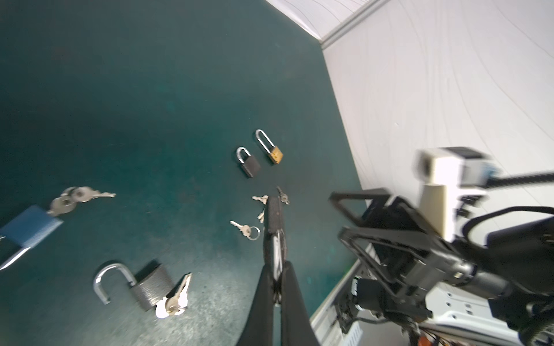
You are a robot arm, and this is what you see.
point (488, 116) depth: 528 mm.
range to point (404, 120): 654 mm.
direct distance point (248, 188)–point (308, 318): 278 mm.
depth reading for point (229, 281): 272 mm.
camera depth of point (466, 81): 550 mm.
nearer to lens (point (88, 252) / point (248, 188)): Point (88, 252).
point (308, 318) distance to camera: 63 mm.
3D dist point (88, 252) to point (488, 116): 860 mm.
